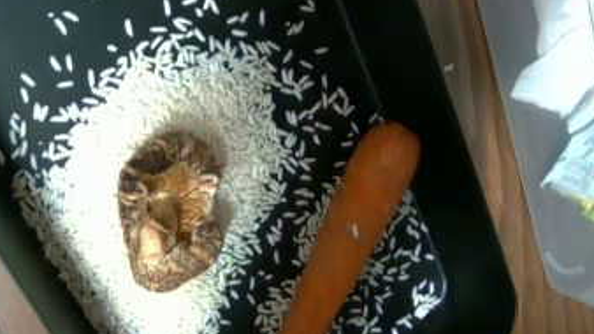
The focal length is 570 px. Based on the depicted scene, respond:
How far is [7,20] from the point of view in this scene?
212mm

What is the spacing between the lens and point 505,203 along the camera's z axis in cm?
32.6

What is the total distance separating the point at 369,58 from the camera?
27.5 centimetres

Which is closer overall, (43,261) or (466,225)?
(43,261)

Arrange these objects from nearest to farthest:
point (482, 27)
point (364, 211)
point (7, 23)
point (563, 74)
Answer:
1. point (7, 23)
2. point (364, 211)
3. point (563, 74)
4. point (482, 27)

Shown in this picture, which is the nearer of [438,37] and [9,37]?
[9,37]

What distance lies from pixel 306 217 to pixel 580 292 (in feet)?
0.554

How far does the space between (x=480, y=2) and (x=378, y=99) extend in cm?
7.5

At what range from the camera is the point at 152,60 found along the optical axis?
0.235 metres

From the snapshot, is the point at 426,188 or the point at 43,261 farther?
the point at 426,188

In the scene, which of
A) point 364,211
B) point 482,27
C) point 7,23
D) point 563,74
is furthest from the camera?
point 482,27

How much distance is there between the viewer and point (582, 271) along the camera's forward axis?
0.321 metres

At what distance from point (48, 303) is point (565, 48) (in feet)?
0.827

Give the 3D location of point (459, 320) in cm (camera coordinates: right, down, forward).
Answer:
(8.5, 8.2, 30.7)

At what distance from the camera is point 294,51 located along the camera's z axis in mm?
262

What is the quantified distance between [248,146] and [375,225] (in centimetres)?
6.7

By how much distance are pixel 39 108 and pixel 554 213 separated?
0.873ft

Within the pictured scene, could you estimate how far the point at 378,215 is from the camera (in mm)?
259

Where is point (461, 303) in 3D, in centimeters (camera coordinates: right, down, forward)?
(8.6, 7.3, 30.8)

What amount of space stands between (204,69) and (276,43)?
3.5 centimetres

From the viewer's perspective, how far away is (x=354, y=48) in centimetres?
27.4

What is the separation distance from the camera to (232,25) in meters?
0.249

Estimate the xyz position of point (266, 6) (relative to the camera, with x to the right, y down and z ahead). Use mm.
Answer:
(-14, -70, 254)
